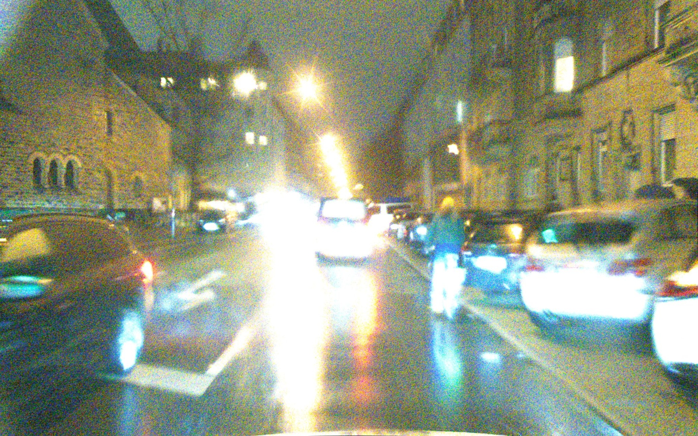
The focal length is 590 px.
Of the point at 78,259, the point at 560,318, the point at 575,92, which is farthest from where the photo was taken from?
the point at 575,92

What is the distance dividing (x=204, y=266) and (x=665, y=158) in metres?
13.2

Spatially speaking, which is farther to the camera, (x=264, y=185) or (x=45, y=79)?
(x=264, y=185)

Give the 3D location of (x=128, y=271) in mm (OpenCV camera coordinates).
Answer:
(-2096, 503, 5427)

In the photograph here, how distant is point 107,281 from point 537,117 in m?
21.6

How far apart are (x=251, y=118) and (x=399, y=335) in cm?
7127

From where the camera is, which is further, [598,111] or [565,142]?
[565,142]

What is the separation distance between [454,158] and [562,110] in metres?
23.4

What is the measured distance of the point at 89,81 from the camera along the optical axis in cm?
3437

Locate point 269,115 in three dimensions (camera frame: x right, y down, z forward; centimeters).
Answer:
(-1120, -1236, 7718)

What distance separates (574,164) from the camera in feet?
75.5

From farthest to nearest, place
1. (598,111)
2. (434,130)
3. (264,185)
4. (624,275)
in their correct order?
(264,185), (434,130), (598,111), (624,275)

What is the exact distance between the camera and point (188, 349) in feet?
21.9

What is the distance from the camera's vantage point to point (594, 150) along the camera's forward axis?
2108cm

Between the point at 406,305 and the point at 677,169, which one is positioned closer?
the point at 406,305

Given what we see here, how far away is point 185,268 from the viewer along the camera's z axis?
14.7 m

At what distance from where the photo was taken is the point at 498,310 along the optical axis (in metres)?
9.14

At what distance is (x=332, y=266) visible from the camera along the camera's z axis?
16.9 m

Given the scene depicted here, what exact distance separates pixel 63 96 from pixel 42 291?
33.2 meters

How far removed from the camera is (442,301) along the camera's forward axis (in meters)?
8.91

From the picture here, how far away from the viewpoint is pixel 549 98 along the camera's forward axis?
2291 cm

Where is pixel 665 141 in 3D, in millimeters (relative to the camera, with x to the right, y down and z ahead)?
(8847, -1987, 16735)

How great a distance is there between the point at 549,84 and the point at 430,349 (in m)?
17.0
